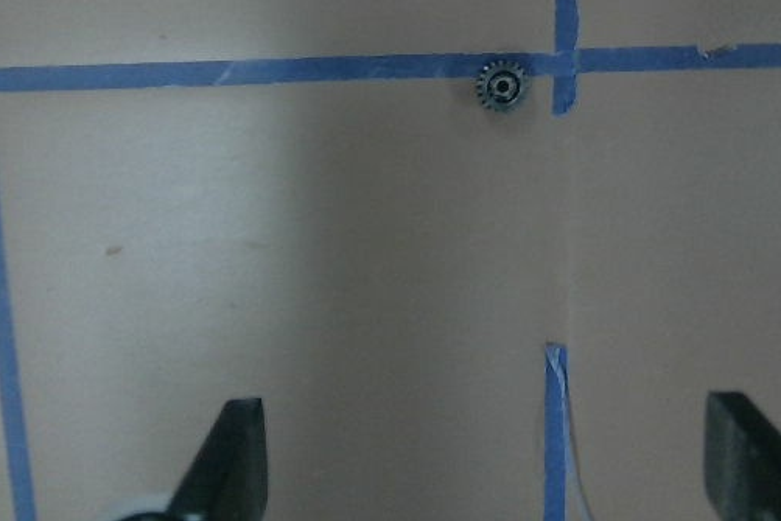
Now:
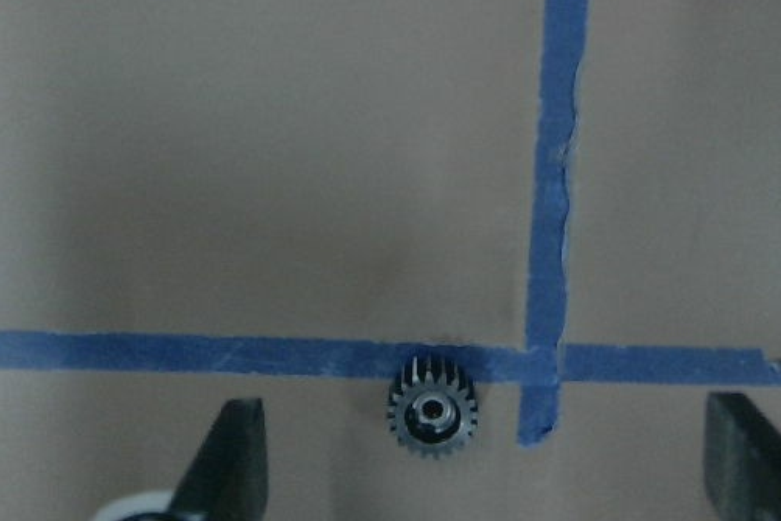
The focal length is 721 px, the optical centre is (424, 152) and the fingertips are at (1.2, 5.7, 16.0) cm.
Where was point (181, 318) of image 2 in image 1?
[349, 45]
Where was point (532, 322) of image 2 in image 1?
[558, 35]
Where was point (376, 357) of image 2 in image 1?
[466, 63]
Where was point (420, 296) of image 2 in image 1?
[491, 22]
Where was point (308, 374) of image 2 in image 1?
[426, 76]
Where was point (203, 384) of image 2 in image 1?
[363, 87]
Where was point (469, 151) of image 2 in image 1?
out of view
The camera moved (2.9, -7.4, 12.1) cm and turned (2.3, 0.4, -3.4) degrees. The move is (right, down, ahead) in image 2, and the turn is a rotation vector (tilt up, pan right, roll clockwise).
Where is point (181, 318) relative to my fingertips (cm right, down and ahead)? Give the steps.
In image 1: (349, 45)
Lens distortion: small
Without the rotation = (349, 45) rotated by (-2.3, -0.4, 3.4) degrees = (350, 70)
Shift in y = 70 - 318 = -248 px
Pixels from centre = 70 - 152 = -82 px
Depth = (focal length × move down - pixels from centre × move ahead) / shift = (721 × (-7.4) - (-82) × 12.1) / (-248) = (-5335.4 - (-992.2)) / (-248) = -4343.2 / (-248) = 17.5 cm
Right of the camera = (x - centre x) × depth / focal length = (181 - 424) × 17.5 / 721 = -5.9 cm
Down from the camera = (y - centre y) × depth / focal length = (318 - 152) × 17.5 / 721 = 4.0 cm
From the fingertips = (right, down, depth) - fingertips = (-5.9, 4.0, 17.5) - (1.2, 5.7, 16.0) = (-7.1, -1.7, 1.5) cm
Between the fingers? no
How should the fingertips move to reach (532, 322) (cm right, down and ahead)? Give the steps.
In image 1: (558, 35)
Lens distortion: small
Without the rotation = (558, 35) rotated by (-2.3, -0.4, 3.4) degrees = (558, 73)
Shift in y = 73 - 322 = -249 px
Pixels from centre = 73 - 152 = -79 px
Depth = (focal length × move down - pixels from centre × move ahead) / shift = (721 × (-7.4) - (-79) × 12.1) / (-249) = (-5335.4 - (-955.9)) / (-249) = -4379.5 / (-249) = 17.6 cm
Right of the camera = (x - centre x) × depth / focal length = (532 - 424) × 17.6 / 721 = 2.6 cm
Down from the camera = (y - centre y) × depth / focal length = (322 - 152) × 17.6 / 721 = 4.1 cm
From the fingertips = (right, down, depth) - fingertips = (2.6, 4.1, 17.6) - (1.2, 5.7, 16.0) = (1.4, -1.6, 1.6) cm
Between the fingers? no
